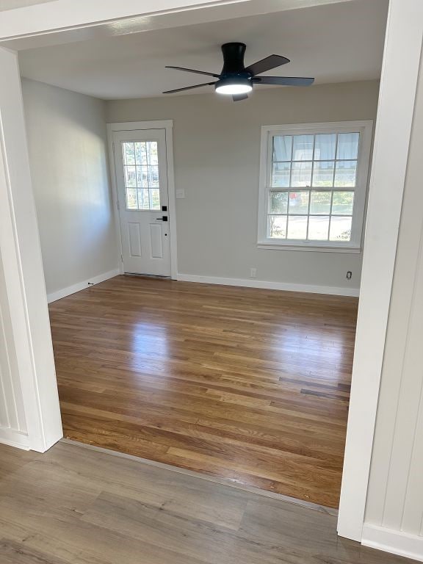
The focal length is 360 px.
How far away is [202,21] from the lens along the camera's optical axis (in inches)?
53.9

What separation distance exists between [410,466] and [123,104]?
5.47m

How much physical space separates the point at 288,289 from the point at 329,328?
1354 millimetres

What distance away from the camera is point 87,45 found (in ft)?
9.41

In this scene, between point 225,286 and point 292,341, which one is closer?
point 292,341

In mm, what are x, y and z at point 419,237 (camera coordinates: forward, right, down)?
(1196, 695, -148)

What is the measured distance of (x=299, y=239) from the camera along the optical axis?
490 centimetres

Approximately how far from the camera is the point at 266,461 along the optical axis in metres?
1.97

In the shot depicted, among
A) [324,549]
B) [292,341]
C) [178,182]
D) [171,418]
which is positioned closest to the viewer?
[324,549]

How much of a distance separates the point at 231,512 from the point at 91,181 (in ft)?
15.4

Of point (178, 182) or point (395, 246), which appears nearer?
point (395, 246)

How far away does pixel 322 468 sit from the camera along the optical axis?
1924 millimetres

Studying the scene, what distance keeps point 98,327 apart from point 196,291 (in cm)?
160

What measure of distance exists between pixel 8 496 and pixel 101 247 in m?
4.14

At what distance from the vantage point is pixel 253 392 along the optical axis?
8.59 feet

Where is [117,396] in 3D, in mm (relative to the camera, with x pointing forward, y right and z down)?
(2584, -681, 829)

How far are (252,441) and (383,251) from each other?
1.43 m

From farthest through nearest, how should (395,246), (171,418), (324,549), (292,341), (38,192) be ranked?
(38,192)
(292,341)
(171,418)
(324,549)
(395,246)

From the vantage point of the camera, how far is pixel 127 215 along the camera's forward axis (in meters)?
5.69

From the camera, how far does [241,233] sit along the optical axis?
16.6ft

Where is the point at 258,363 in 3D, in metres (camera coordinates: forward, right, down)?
(3.04, 0.40, 0.69)

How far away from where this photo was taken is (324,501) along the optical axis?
1728 millimetres

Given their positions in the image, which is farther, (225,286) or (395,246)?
(225,286)
